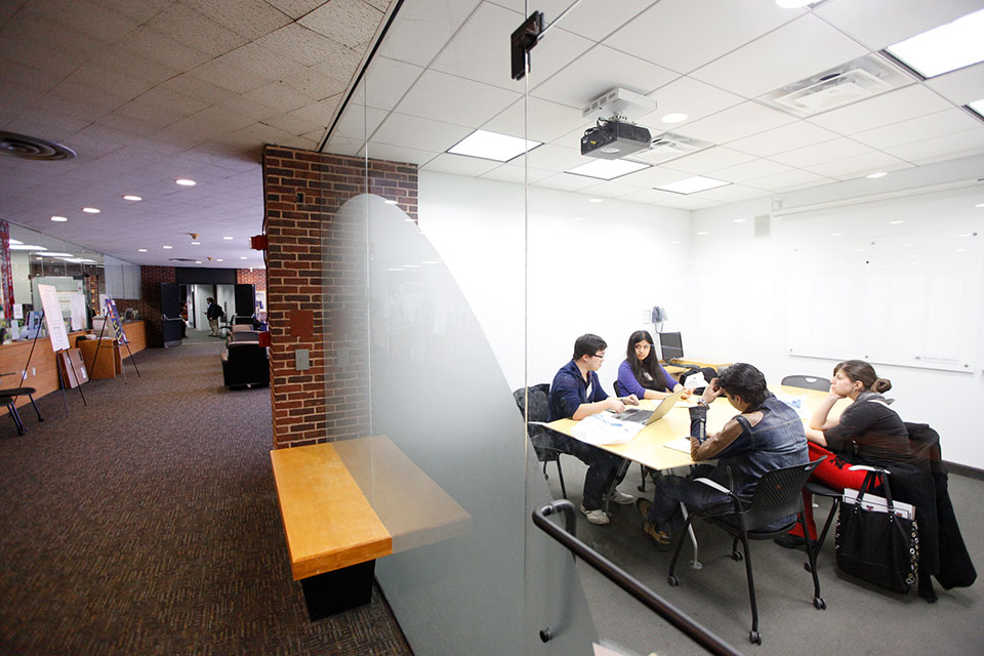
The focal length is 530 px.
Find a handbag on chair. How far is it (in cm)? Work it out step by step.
Pixel: (877, 540)
Edges: (852, 467), (896, 591)
Span in the image = √((896 - 852)² + (591 - 467)²) = 132 px
True span ≈ 53.8 cm
Depth = focal length · true span / span in the image = 530 · 53.8 / 132 = 216.0 cm
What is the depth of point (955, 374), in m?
2.142
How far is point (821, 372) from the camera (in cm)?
245.4
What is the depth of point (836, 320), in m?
2.400
